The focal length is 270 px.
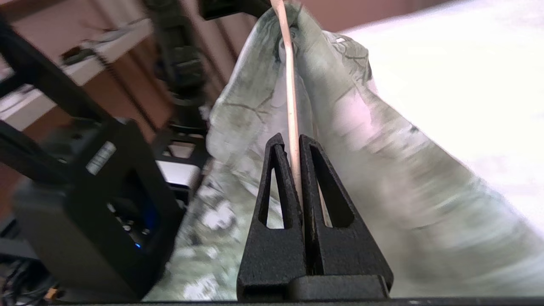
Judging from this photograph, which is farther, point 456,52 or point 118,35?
point 118,35

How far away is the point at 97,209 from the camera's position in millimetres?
286

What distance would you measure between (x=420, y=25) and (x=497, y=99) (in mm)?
341

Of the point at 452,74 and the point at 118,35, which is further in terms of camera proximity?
the point at 118,35

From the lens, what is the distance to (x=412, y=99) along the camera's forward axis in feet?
1.508

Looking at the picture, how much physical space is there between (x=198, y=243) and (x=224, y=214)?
53 millimetres

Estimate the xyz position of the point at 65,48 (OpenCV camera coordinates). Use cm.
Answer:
(-94.7, -48.1, 123.9)

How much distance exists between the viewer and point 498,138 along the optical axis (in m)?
0.339

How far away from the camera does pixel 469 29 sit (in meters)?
0.557

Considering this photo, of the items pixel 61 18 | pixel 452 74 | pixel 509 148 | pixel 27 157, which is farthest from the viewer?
pixel 61 18

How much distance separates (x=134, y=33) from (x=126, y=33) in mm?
36

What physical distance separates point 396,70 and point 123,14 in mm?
1380

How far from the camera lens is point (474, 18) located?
1.917 feet

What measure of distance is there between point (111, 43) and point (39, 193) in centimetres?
117.2

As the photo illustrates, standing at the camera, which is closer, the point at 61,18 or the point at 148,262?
the point at 148,262

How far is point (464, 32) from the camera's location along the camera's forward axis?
555mm

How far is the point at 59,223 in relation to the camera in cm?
26.3

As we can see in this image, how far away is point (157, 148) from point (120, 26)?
3.627ft

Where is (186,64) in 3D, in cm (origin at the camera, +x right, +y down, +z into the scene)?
(-16.8, -17.5, 53.3)

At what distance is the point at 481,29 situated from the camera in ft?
1.785

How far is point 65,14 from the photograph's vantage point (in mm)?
1234

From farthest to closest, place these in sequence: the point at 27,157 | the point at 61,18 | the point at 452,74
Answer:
the point at 61,18
the point at 452,74
the point at 27,157

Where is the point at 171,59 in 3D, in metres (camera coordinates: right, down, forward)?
(-0.193, -0.180, 0.521)
